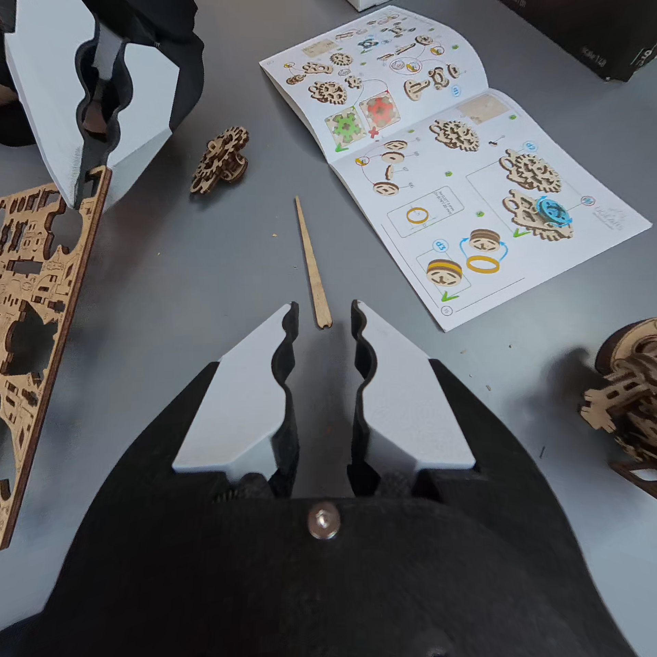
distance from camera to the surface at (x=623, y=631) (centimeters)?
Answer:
Close to 11.0 cm.
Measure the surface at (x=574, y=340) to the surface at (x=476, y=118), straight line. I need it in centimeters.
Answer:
I'd say 17.2 cm.
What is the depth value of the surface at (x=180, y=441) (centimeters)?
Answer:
Roughly 6.8 cm from the viewpoint.
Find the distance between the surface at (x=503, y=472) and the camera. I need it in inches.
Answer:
Close to 2.4 in.
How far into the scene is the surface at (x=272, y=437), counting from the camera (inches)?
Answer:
2.7 in or so.
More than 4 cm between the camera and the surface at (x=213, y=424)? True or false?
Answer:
true
